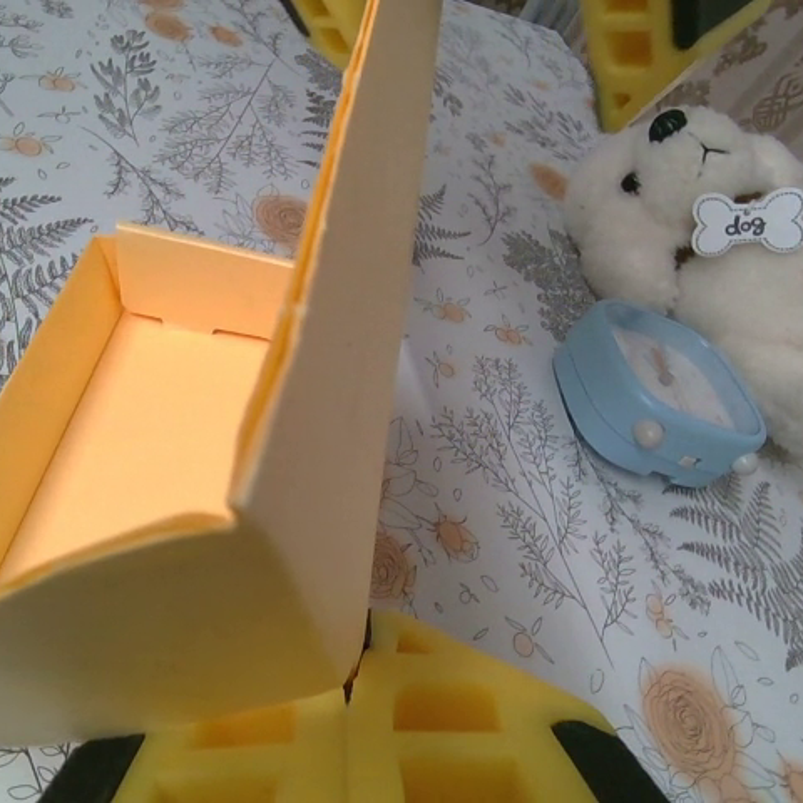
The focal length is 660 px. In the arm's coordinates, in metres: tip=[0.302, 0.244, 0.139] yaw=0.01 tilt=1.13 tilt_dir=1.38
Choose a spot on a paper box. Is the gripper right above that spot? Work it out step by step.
Paper box: at (168, 425)
Where the gripper would land: (174, 773)
Offset right in the image ≈ -0.019 m
Offset up in the image ≈ 0.104 m
Image right, in the arm's axes = (cos(yaw), sin(yaw)) = (cos(0.01), sin(0.01)) = (1.000, 0.010)
Image up, in the arm's axes = (-sin(yaw), cos(yaw)) = (-0.010, 1.000)
Move = offset right × image right + offset up × image up = -0.019 × (1.000, 0.010) + 0.104 × (-0.010, 1.000) = (-0.020, 0.104) m
New position = tip + move = (0.302, 0.244) + (-0.020, 0.104) = (0.282, 0.348) m
Length of the move = √((-0.020)² + 0.104²) = 0.106 m
Lined up (within 0.02 m)? 0.106 ≥ 0.02, so no
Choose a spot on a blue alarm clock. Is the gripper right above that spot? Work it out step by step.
Blue alarm clock: at (658, 402)
Where the gripper would land: (174, 773)
Offset right in the image ≈ 0.183 m
Offset up in the image ≈ 0.143 m
Image right, in the arm's axes = (cos(yaw), sin(yaw)) = (cos(0.01), sin(0.01)) = (1.000, 0.010)
Image up, in the arm's axes = (-sin(yaw), cos(yaw)) = (-0.010, 1.000)
Move = offset right × image right + offset up × image up = 0.183 × (1.000, 0.010) + 0.143 × (-0.010, 1.000) = (0.182, 0.145) m
New position = tip + move = (0.302, 0.244) + (0.182, 0.145) = (0.484, 0.389) m
Length of the move = √(0.182² + 0.145²) = 0.233 m
Lined up (within 0.02 m)? 0.233 ≥ 0.02, so no
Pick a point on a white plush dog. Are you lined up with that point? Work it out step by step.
White plush dog: at (785, 317)
Where the gripper would land: (174, 773)
Offset right in the image ≈ 0.278 m
Offset up in the image ≈ 0.210 m
Image right, in the arm's axes = (cos(yaw), sin(yaw)) = (cos(0.01), sin(0.01)) = (1.000, 0.010)
Image up, in the arm's axes = (-sin(yaw), cos(yaw)) = (-0.010, 1.000)
Move = offset right × image right + offset up × image up = 0.278 × (1.000, 0.010) + 0.210 × (-0.010, 1.000) = (0.276, 0.213) m
New position = tip + move = (0.302, 0.244) + (0.276, 0.213) = (0.578, 0.457) m
Length of the move = √(0.276² + 0.213²) = 0.349 m
Lined up (within 0.02 m)? 0.349 ≥ 0.02, so no
